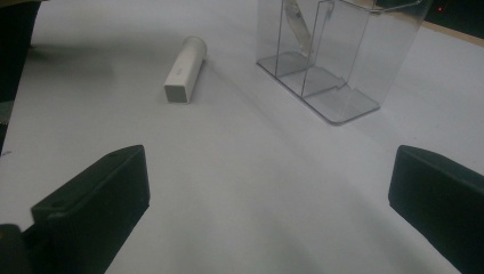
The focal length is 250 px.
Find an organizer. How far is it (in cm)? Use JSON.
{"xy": [335, 42], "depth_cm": 16.7}
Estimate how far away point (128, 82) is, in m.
0.241
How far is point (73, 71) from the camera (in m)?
0.256
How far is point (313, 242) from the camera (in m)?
0.129
